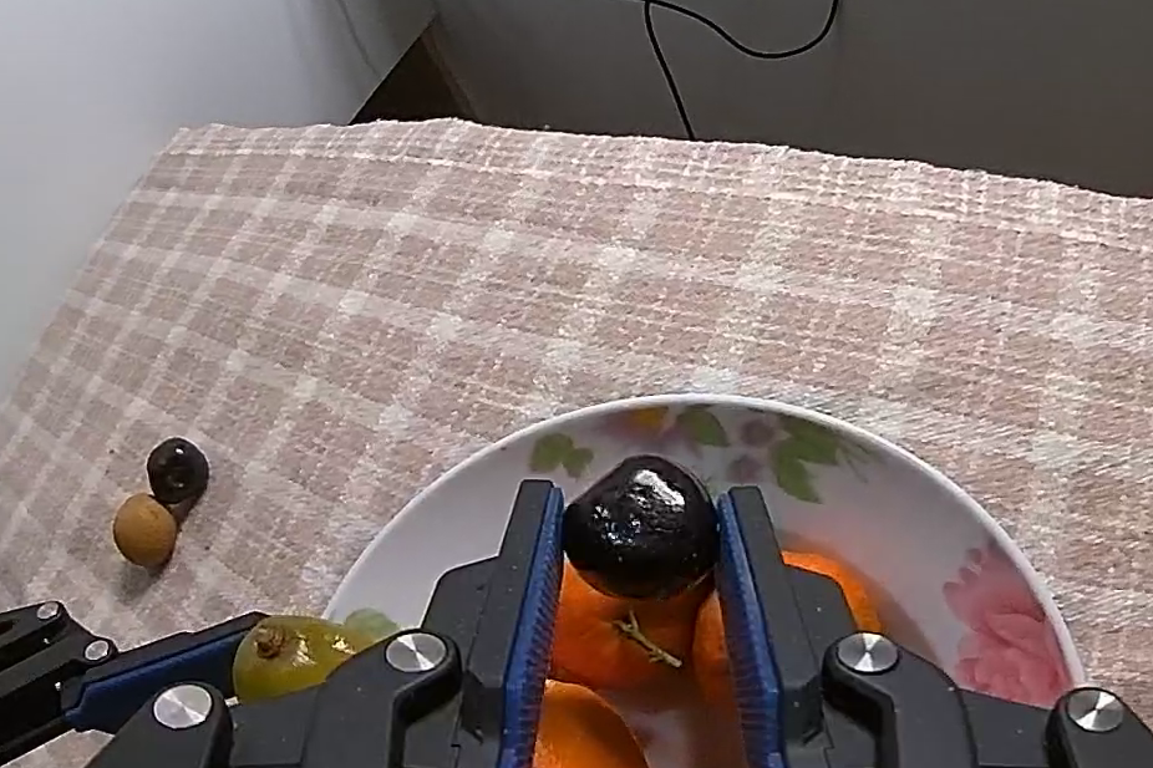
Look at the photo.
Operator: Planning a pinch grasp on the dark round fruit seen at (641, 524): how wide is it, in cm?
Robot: Roughly 2.3 cm.
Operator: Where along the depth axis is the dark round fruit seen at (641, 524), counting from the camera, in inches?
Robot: Roughly 4.4 in.
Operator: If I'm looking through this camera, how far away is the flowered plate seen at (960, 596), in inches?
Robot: Roughly 5.5 in.
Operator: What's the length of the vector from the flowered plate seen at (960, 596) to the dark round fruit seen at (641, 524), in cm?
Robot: Roughly 7.6 cm.
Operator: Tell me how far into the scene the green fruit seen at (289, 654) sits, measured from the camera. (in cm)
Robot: Roughly 13.0 cm.
